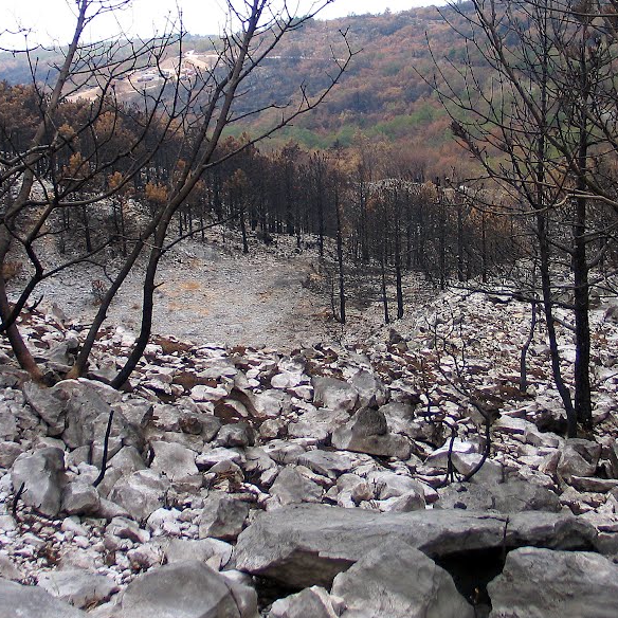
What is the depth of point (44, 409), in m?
4.336
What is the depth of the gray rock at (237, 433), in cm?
477.7
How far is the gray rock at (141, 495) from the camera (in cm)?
355.7
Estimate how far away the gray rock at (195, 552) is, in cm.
299.2
